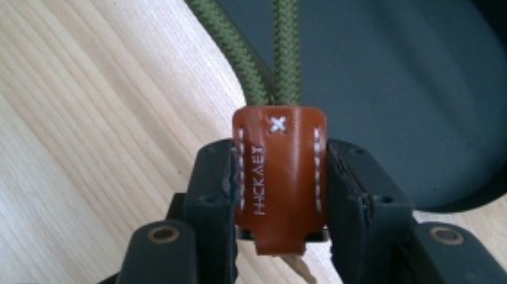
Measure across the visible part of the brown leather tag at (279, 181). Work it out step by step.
Physical size ≈ 3.5 cm
Edge pixels: (279, 106), (279, 254)
Size in pixels = 254 − 106 = 148 px
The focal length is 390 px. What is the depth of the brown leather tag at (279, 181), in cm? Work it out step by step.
Depth = focal length × physical size ÷ size in pixels = 390 × 3.5 ÷ 148 = 9.2 cm
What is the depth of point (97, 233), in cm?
22.5
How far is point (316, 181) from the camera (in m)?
0.093
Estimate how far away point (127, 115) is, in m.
0.234
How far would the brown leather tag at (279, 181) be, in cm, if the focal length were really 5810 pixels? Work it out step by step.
Depth = focal length × physical size ÷ size in pixels = 5810 × 3.5 ÷ 148 = 137.4 cm
